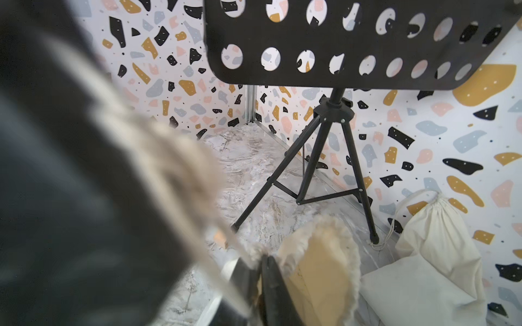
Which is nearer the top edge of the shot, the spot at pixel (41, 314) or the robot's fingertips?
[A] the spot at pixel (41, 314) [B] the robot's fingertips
[B] the robot's fingertips
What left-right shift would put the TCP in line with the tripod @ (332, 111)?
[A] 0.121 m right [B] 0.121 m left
[A] 0.121 m right
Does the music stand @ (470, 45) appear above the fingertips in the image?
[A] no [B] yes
[B] yes
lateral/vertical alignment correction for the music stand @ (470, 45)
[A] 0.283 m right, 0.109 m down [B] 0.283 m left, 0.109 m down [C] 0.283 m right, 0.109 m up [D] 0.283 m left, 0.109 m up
[C] 0.283 m right, 0.109 m up
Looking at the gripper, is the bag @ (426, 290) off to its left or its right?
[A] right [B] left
[A] right
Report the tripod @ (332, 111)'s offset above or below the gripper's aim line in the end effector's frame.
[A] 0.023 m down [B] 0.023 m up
[B] 0.023 m up
